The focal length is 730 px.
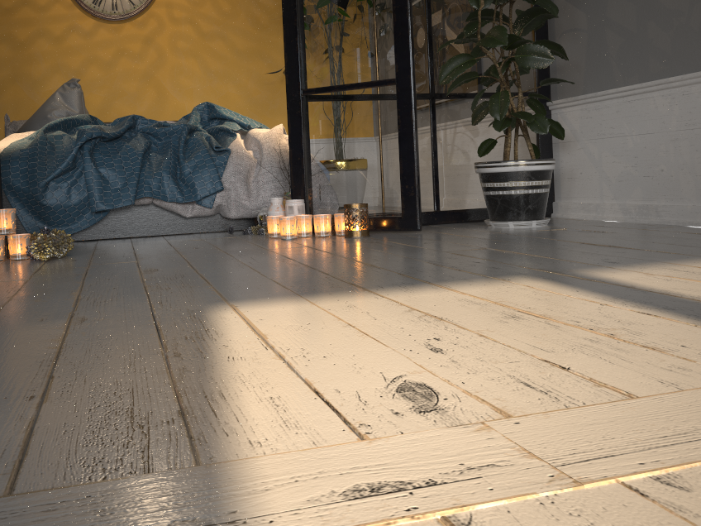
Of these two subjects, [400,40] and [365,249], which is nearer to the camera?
[365,249]

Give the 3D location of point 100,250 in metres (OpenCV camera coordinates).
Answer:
(-1.05, -0.05, 3.05)

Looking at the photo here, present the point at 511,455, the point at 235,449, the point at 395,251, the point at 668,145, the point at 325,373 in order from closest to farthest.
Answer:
the point at 511,455
the point at 235,449
the point at 325,373
the point at 395,251
the point at 668,145

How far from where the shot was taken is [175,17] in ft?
18.6

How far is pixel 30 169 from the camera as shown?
341 centimetres

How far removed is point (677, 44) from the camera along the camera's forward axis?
9.54 ft

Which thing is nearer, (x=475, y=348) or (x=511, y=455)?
(x=511, y=455)

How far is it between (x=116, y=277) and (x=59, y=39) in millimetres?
4094

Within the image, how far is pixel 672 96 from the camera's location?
9.72ft

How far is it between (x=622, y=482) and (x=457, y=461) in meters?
0.13

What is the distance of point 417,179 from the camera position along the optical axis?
10.2ft

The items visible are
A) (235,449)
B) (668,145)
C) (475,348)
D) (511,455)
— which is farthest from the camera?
(668,145)

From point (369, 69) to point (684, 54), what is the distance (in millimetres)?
1276

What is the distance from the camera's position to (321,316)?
53.4 inches

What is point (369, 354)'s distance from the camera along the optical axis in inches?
41.6

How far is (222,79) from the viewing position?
584 centimetres

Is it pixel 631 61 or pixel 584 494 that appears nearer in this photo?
pixel 584 494

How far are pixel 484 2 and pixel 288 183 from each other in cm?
129

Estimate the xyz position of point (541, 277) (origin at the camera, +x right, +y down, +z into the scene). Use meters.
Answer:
(0.44, 0.03, 1.73)

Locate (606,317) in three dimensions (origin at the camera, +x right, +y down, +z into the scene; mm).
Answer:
(427, 89, 1248)

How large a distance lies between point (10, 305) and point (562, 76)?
2.92 meters

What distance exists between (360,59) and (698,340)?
94.0 inches

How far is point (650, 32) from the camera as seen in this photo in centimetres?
304
